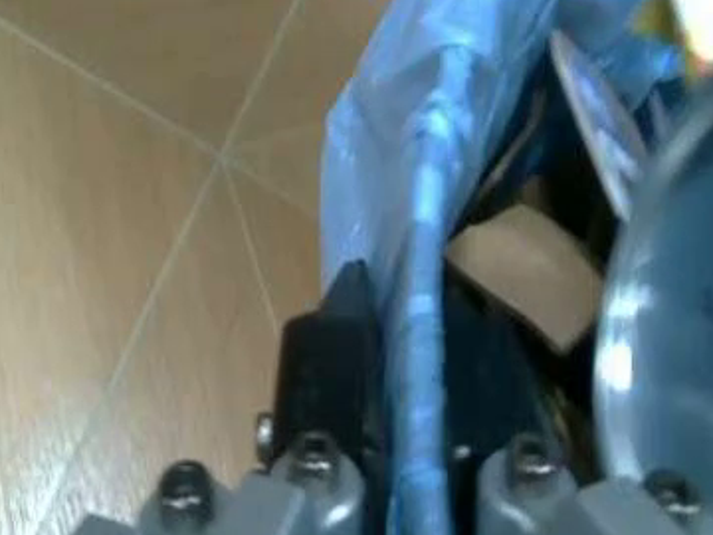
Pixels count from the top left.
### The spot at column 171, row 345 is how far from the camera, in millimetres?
~331 mm

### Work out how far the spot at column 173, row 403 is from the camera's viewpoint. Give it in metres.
~0.320 m

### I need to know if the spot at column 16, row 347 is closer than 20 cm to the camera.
No

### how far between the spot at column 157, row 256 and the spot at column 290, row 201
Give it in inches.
~3.2 in

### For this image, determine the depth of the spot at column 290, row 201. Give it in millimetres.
~383 mm

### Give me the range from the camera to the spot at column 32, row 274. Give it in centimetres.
~32.5 cm

